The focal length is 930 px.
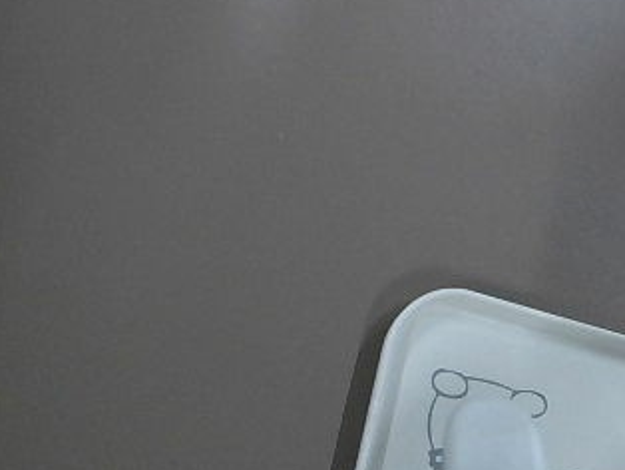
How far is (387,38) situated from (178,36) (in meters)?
0.099

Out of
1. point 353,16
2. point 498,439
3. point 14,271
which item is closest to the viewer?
point 498,439

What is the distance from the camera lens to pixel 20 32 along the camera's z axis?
39.9 centimetres

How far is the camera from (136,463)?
386 millimetres

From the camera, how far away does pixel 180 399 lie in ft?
1.291

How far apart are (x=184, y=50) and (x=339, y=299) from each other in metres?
0.130

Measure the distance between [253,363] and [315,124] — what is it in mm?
111

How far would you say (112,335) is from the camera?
391 mm

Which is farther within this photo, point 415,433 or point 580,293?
point 580,293

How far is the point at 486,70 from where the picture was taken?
45.4 cm

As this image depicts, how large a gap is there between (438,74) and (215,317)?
0.158m

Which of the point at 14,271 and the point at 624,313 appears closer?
the point at 14,271

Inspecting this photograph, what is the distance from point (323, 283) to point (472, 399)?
87 millimetres

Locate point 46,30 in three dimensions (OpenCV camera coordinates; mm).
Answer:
(-110, -86, 402)

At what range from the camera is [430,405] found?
0.419 m

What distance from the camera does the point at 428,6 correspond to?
1.480 feet

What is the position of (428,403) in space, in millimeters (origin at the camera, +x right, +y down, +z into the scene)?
(53, 76, 419)

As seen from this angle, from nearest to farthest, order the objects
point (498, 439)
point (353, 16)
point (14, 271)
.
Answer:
1. point (498, 439)
2. point (14, 271)
3. point (353, 16)

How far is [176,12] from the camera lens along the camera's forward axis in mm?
417

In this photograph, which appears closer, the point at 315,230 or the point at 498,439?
the point at 498,439

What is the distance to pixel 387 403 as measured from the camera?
1.354ft

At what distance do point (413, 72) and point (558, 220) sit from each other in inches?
4.07

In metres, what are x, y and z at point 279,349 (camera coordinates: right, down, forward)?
(-0.014, 0.049, 0.407)
